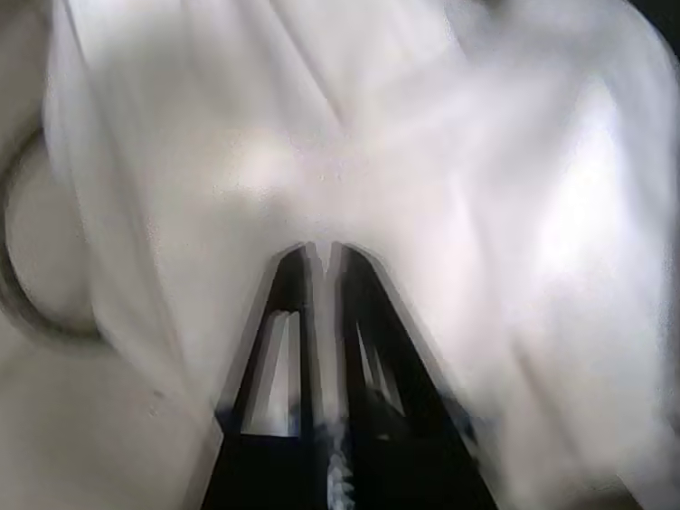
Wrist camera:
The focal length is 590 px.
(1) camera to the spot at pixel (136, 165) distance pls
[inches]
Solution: 6.9 in
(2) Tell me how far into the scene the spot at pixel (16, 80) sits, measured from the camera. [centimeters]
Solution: 57.7 cm
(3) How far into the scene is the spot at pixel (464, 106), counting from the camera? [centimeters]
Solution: 18.8 cm
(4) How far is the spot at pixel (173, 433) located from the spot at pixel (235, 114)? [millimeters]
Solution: 589 mm
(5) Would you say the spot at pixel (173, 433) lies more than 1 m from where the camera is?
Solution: nope
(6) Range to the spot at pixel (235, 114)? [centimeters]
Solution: 17.4 cm
